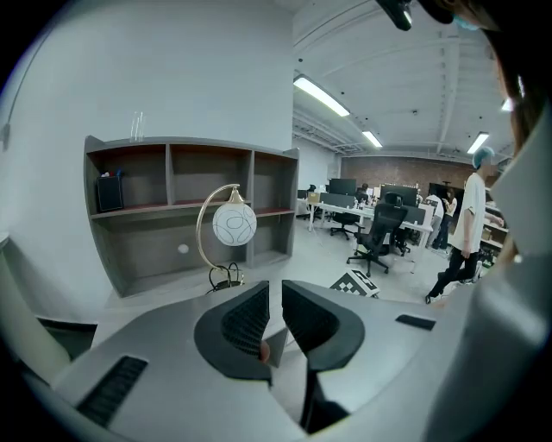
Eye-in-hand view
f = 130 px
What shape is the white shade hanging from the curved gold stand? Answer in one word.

Round

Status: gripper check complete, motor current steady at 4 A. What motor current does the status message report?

4 A

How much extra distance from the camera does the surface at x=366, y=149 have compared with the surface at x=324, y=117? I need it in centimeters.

118 cm.

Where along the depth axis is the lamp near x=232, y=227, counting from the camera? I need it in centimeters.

31 cm.

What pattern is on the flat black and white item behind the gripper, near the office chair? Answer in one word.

Checkered

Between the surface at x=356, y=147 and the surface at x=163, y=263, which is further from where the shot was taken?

The surface at x=356, y=147.

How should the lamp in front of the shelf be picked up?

Gently, by its stand

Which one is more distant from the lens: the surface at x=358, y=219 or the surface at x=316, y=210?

The surface at x=316, y=210.

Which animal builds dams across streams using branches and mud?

The beaver

